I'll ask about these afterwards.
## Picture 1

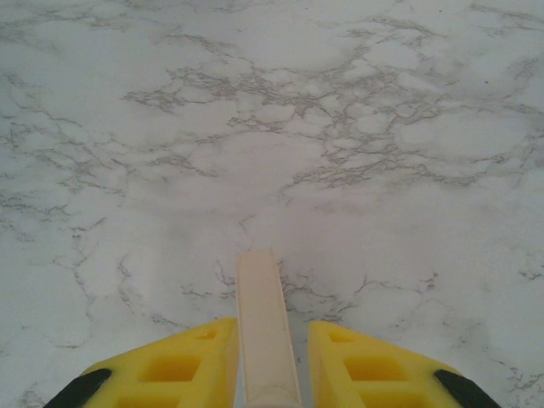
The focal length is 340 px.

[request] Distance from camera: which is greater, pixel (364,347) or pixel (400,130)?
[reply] Pixel (400,130).
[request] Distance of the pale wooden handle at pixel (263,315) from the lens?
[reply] 6.3 in.
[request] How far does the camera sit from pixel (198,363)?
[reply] 2.7 in.
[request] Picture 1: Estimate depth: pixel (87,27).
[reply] 15.5 in.
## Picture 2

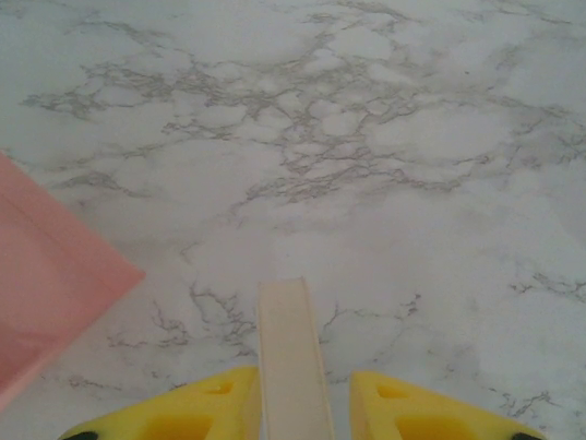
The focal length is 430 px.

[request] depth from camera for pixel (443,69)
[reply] 14.9 in.
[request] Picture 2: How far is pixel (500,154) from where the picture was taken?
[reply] 13.2 in.
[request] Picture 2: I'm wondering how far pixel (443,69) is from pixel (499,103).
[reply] 2.2 in.
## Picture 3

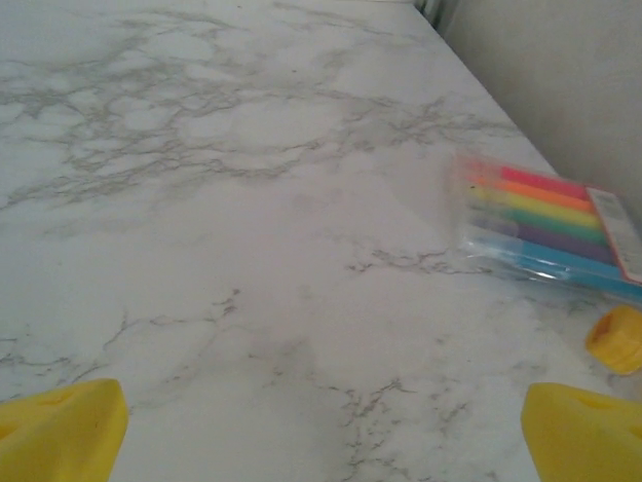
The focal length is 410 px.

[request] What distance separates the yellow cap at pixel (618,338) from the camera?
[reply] 7.6 in.
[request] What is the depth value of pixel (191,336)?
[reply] 7.6 in.
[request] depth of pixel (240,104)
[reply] 12.0 in.
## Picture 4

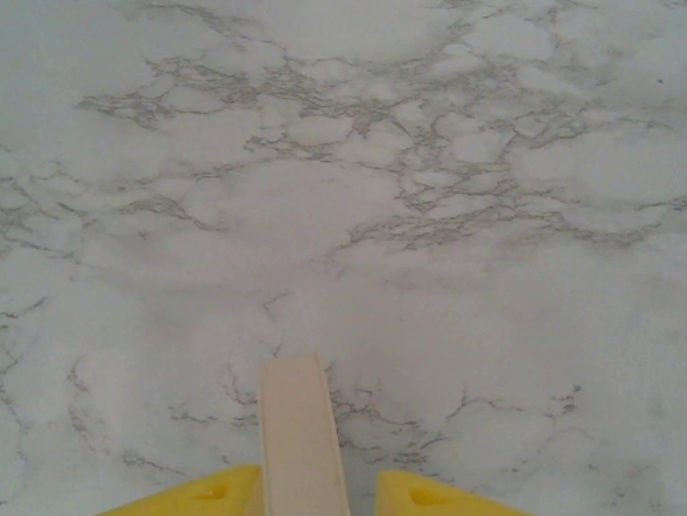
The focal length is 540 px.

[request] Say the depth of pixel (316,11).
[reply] 15.2 in.
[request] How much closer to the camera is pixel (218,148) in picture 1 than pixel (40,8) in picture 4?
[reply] 3.0 in.
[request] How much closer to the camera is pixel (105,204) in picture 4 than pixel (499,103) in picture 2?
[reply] 2.2 in.
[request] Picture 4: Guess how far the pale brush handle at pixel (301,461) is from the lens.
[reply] 6.2 in.
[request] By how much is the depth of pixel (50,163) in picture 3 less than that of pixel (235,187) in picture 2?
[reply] 2.9 in.
